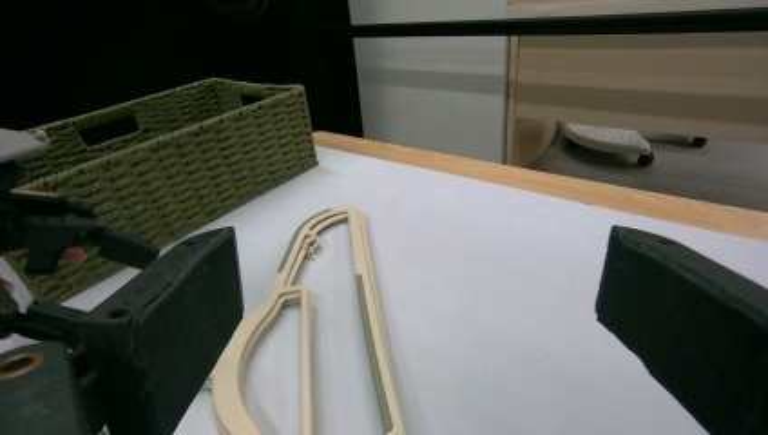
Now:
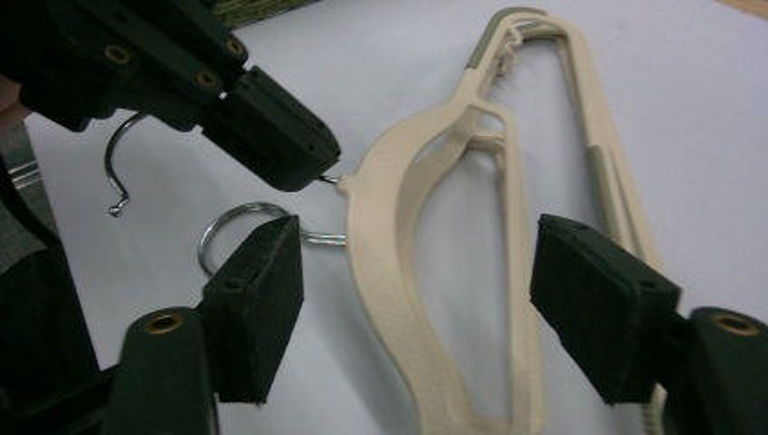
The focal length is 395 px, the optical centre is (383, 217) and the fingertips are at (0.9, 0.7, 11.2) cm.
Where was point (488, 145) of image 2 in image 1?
[295, 302]
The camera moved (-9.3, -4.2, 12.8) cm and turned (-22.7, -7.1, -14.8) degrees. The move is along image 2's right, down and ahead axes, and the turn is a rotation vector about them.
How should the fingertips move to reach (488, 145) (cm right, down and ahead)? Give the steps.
Match in image 1: (295, 302)
Lens distortion: small
Without the rotation = (295, 302) rotated by (22.7, 7.1, 14.8) degrees = (347, 126)
Parallax in x = 347 - 488 = -141 px
Pixels from centre = 347 - 383 = -36 px
Depth = (focal length × move right - pixels from centre × move ahead) / parallax = (395 × (-9.3) - (-36) × 12.8) / (-141) = (-3673.5 - (-460.8)) / (-141) = -3212.7 / (-141) = 22.8 cm
Right of the camera = (x - centre x) × depth / focal length = (488 - 383) × 22.8 / 395 = 6.1 cm
Down from the camera = (y - centre y) × depth / focal length = (145 - 217) × 22.8 / 395 = -4.2 cm
From the fingertips = (right, down, depth) - fingertips = (6.1, -4.2, 22.8) - (0.9, 0.7, 11.2) = (5.2, -4.9, 11.6) cm
Between the fingers? no
